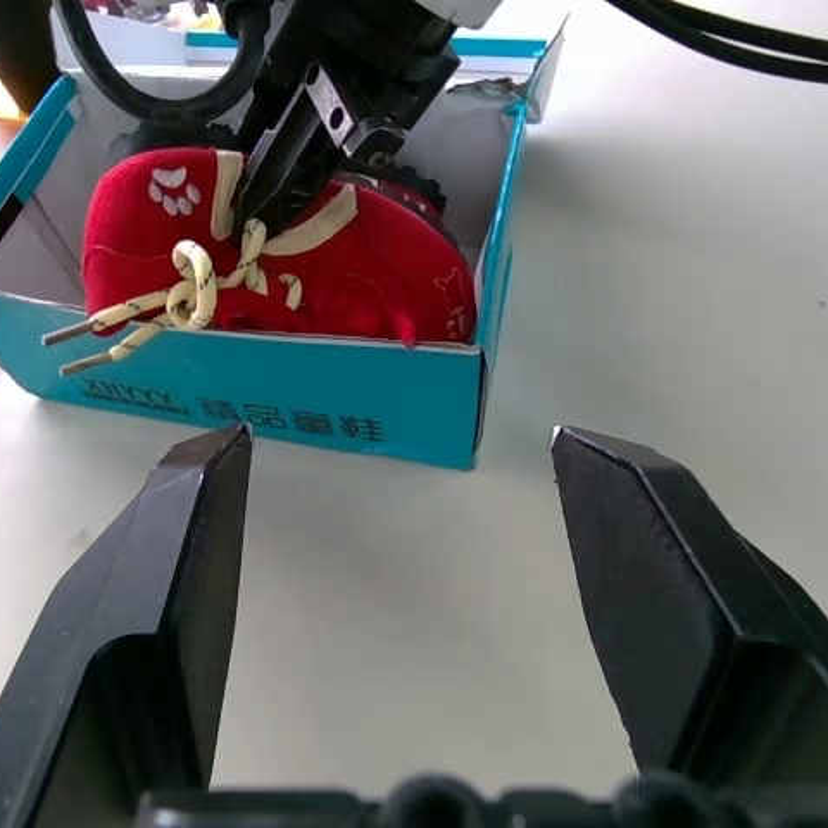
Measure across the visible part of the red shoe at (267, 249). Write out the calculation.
Actual size ≈ 12.4 cm
Edges: (82, 263), (445, 236)
Size in pixels = √((445 − 82)² + (263 − 236)²) = 364 px
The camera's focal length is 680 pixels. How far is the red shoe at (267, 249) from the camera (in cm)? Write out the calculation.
Depth = focal length × actual size ÷ size in pixels = 680 × 12.4 ÷ 364 = 23.2 cm
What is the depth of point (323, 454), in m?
0.266
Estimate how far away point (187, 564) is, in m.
0.066
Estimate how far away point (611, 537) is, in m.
0.082
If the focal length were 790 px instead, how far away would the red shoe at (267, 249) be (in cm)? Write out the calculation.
Depth = focal length × actual size ÷ size in pixels = 790 × 12.4 ÷ 364 = 26.9 cm
